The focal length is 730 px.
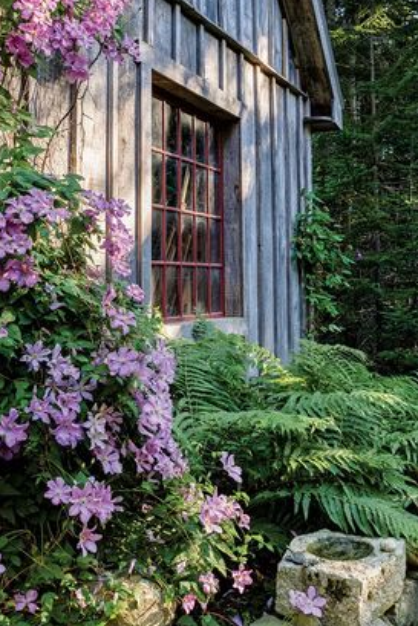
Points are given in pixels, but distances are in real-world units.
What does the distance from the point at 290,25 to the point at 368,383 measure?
3.45 m

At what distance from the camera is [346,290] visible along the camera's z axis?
9.26 metres

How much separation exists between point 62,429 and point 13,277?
0.50 metres

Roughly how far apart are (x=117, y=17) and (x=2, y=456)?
1.93 m

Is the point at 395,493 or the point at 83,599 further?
the point at 395,493

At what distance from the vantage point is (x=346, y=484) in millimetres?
3195

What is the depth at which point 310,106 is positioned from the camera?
674cm

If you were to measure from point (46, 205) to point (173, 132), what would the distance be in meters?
2.40

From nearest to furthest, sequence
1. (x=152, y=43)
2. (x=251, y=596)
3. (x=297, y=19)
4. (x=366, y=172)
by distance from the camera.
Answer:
(x=251, y=596) → (x=152, y=43) → (x=297, y=19) → (x=366, y=172)

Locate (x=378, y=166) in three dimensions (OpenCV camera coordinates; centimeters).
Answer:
(219, -190, 928)

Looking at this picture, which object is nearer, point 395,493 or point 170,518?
point 170,518

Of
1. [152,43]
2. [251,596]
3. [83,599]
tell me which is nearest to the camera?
[83,599]

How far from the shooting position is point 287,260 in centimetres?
606

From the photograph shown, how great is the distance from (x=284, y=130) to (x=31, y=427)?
4.41 meters

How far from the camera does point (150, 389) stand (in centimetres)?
250

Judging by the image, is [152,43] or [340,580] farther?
[152,43]

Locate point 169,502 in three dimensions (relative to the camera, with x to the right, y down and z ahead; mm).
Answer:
(-145, 687, 2697)

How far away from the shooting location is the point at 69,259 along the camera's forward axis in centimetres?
268

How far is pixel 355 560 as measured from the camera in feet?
8.98

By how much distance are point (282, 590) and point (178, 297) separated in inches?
89.2

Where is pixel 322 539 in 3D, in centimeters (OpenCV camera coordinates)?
(45, 89, 295)

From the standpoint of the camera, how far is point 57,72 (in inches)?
124

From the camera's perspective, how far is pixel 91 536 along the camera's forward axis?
93.1 inches
